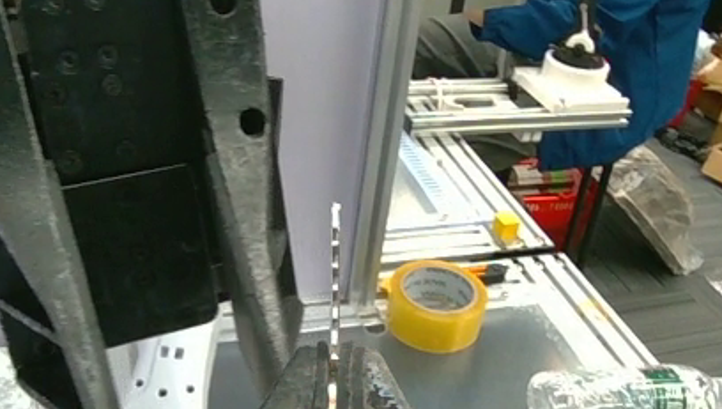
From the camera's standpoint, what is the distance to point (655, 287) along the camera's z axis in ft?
7.566

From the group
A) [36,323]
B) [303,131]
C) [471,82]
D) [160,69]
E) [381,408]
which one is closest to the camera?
[381,408]

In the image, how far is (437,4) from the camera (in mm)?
829

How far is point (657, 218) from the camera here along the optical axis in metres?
2.268

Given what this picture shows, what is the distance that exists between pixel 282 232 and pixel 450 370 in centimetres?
61.3

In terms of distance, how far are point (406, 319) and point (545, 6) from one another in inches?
29.67

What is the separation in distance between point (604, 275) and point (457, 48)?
1191 millimetres

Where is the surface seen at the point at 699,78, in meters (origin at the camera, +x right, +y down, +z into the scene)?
(1.463, -0.538, 3.341)

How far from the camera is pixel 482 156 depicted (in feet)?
4.998

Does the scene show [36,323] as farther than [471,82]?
No

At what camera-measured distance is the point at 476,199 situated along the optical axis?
3.551 ft

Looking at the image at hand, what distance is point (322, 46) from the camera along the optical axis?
70.6 cm

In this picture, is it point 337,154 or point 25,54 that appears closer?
point 25,54

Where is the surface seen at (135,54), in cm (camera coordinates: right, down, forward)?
(-6.0, -4.0, 20.6)

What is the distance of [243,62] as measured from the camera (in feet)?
0.655

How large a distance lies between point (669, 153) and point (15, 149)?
3289 mm

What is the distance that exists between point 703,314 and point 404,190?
5.022ft

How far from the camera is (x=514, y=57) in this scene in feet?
4.682

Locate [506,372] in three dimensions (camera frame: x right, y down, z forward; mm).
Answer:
(153, 176, 786)

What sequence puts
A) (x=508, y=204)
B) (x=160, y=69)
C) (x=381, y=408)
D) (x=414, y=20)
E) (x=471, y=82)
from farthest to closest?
1. (x=471, y=82)
2. (x=508, y=204)
3. (x=414, y=20)
4. (x=160, y=69)
5. (x=381, y=408)

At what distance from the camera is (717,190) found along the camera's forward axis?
2.914 meters
